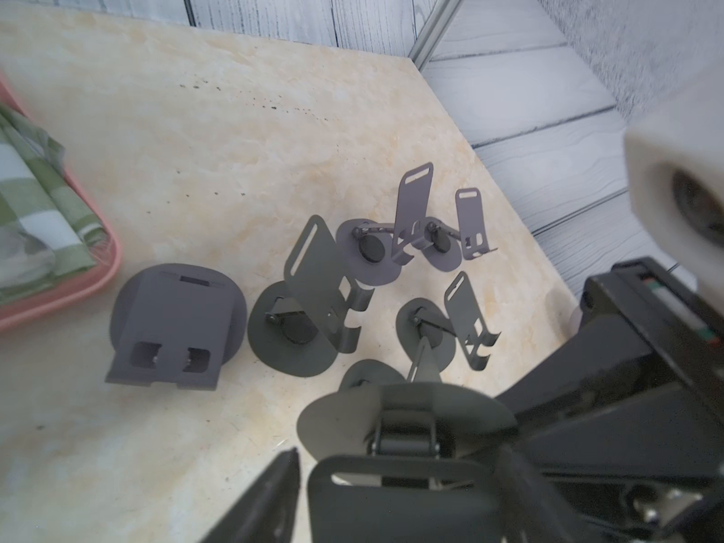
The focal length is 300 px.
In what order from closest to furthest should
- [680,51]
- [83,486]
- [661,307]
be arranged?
[661,307] < [83,486] < [680,51]

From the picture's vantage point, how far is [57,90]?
0.904 ft

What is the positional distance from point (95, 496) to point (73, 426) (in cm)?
3.9

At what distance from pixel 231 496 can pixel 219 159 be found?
27.3 cm

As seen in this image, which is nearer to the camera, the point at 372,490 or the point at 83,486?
the point at 372,490

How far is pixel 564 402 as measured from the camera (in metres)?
0.088

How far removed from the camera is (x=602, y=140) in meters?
0.501

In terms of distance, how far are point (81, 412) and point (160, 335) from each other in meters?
0.054

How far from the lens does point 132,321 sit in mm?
208

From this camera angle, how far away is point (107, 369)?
206 mm

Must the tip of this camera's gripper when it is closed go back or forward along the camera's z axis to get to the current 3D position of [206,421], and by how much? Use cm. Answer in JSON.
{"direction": "forward", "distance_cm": 12.4}

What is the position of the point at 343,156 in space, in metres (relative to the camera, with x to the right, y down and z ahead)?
(-0.022, -0.139, 0.411)

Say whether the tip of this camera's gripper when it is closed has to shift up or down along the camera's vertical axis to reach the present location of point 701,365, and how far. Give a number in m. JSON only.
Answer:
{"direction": "up", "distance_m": 0.031}

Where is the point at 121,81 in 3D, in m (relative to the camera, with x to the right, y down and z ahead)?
(-0.215, -0.160, 0.307)

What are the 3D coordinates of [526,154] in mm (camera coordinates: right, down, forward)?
(324, -213, 578)

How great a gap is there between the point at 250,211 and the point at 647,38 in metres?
0.620

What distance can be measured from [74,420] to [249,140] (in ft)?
0.883

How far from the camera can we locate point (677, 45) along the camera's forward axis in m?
0.419

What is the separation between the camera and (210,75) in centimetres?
36.1

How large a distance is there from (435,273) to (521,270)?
217 millimetres

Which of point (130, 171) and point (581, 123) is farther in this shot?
point (581, 123)

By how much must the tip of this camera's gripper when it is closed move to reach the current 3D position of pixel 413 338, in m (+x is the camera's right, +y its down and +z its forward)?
(0.050, 0.015, 0.241)

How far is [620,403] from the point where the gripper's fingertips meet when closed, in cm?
6.9

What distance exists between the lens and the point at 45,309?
0.199 m

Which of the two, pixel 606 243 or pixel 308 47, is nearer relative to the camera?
pixel 308 47

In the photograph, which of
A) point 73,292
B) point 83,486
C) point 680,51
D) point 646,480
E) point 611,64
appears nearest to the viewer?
point 646,480

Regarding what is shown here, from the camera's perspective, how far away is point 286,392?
248 mm
